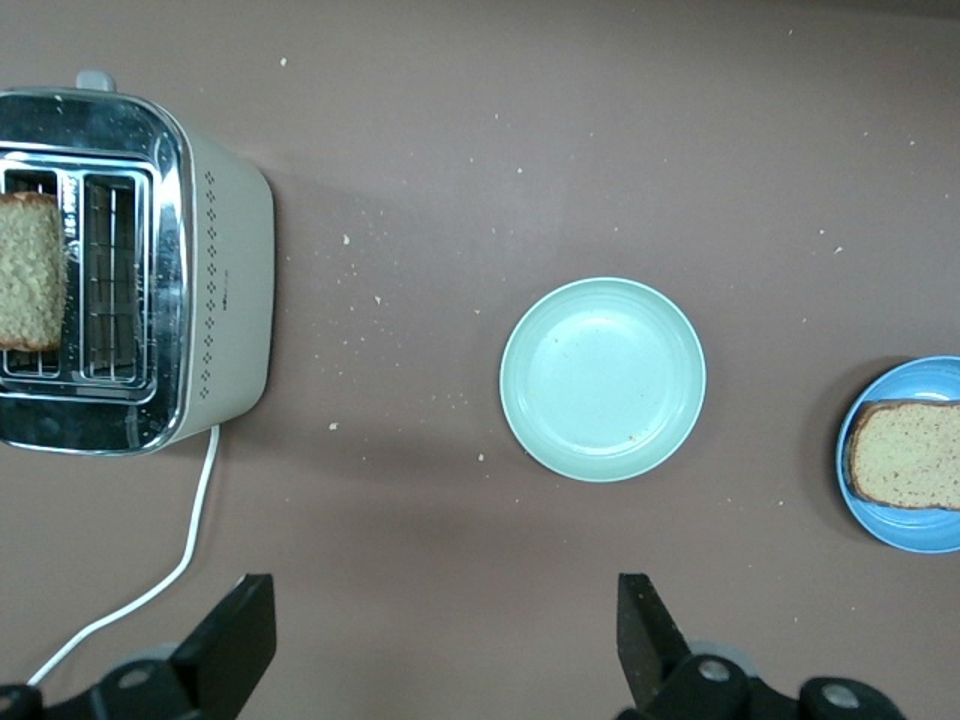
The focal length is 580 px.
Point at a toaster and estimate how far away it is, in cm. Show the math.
Location: (161, 359)
Edges: (137, 98), (137, 453)
Size in pixels = 453 - 98 = 355 px
Physical size ~ 23.8 cm
Depth = focal length * physical size / size in pixels = 580 * 23.8 / 355 = 38.9 cm
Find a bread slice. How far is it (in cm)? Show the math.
Location: (905, 441)
Edges: (903, 401), (903, 507)
Size in pixels = 507 - 401 = 106 px
Physical size ~ 10.7 cm
Depth = focal length * physical size / size in pixels = 580 * 10.7 / 106 = 58.5 cm
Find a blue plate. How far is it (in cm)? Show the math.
Location: (602, 371)
Edges: (500, 380), (704, 380)
Size in pixels = 704 - 500 = 204 px
Physical size ~ 19.8 cm
Depth = focal length * physical size / size in pixels = 580 * 19.8 / 204 = 56.3 cm
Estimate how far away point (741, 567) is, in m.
0.60
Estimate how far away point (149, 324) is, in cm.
38.9
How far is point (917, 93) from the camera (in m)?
0.55
